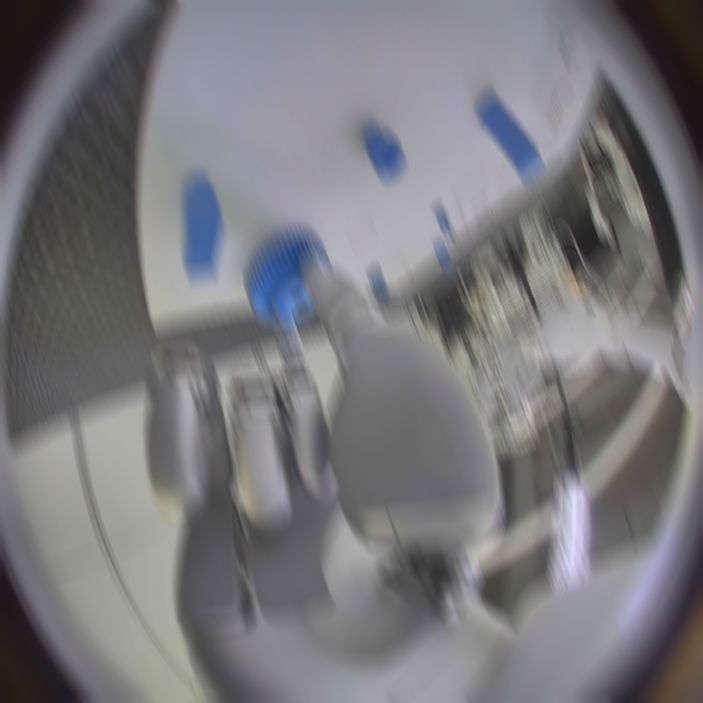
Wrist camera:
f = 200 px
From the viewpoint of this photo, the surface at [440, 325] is 70.8in away.
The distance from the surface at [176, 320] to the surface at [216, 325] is 1.9in.
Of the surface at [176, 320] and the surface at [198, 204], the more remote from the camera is the surface at [176, 320].
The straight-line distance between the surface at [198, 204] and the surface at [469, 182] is 8.8in.
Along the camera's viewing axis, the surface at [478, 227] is 11.2in out.
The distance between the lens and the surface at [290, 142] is 2.5in.
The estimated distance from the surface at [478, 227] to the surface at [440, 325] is 65.4in.
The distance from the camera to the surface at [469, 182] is 5.9in.
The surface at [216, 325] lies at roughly 6.6in from the camera.
